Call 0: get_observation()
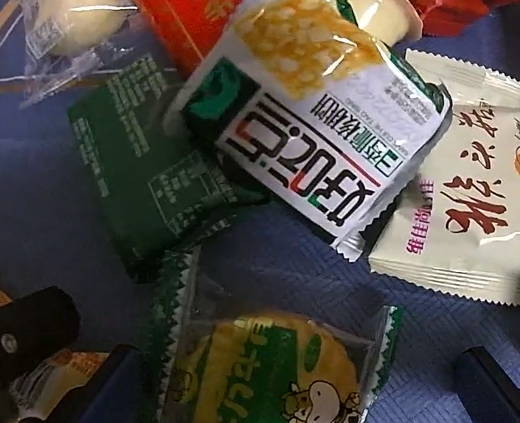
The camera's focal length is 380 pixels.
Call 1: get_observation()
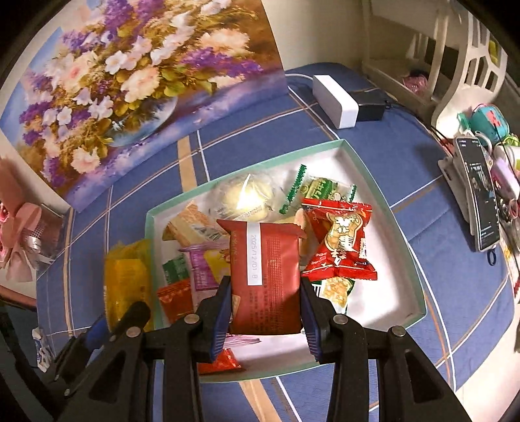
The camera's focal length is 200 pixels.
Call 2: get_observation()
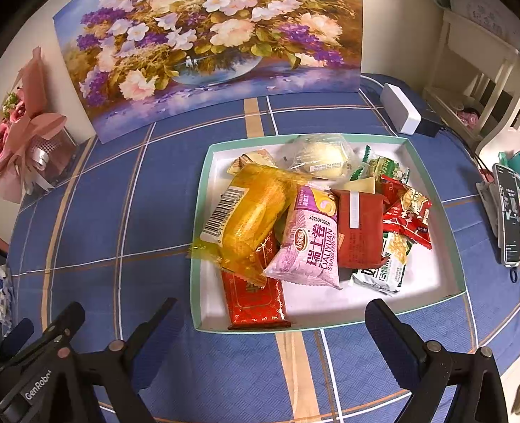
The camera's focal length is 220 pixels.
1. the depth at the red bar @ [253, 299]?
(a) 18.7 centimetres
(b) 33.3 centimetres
(a) 18.7 centimetres
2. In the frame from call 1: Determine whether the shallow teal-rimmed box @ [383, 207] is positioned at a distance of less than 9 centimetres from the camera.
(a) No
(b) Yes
(a) No
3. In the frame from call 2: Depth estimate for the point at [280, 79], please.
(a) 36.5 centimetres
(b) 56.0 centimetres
(a) 36.5 centimetres
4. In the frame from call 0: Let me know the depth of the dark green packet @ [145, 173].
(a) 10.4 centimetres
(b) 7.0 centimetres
(a) 10.4 centimetres
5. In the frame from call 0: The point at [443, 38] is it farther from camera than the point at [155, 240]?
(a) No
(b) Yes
(b) Yes
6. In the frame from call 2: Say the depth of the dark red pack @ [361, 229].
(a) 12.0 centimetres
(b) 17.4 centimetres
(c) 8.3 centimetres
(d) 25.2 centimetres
(b) 17.4 centimetres
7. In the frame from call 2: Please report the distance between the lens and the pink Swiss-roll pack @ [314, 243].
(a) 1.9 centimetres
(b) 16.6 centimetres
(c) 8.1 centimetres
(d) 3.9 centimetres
(b) 16.6 centimetres
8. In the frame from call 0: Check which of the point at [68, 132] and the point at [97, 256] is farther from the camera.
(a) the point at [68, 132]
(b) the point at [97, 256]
(a) the point at [68, 132]
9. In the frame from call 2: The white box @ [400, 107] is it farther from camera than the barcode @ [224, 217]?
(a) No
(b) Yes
(b) Yes
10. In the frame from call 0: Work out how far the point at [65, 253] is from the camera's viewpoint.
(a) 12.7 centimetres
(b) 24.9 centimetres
(a) 12.7 centimetres
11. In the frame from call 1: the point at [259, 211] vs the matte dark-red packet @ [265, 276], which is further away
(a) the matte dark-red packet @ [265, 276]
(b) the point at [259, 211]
(b) the point at [259, 211]
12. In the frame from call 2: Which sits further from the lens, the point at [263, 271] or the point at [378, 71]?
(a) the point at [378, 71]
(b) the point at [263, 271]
(a) the point at [378, 71]
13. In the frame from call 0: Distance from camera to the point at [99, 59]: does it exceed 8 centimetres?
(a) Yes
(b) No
(a) Yes
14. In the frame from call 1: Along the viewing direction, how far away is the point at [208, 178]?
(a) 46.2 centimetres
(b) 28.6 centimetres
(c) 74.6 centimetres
(b) 28.6 centimetres
